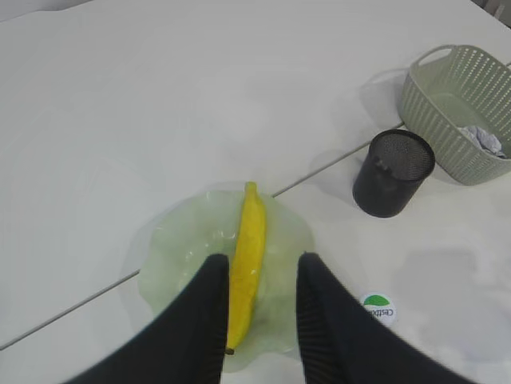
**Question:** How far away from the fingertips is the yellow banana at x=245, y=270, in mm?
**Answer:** 379 mm in a straight line.

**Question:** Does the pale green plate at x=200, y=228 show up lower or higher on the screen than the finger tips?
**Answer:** In the picture, the pale green plate at x=200, y=228 appears higher than the finger tips.

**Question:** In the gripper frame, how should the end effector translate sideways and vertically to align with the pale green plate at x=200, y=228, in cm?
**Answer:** Move 8 cm to the left and 18 cm down.

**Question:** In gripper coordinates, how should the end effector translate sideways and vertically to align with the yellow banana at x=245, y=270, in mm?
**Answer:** In the end effector's frame, pointing the fingers straight at the yellow banana at x=245, y=270 calls for a shift of 17 mm to the left and 210 mm down.

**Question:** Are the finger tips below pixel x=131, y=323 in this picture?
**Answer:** No.

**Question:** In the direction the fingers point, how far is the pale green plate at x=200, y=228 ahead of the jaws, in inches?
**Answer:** Something like 14 in.

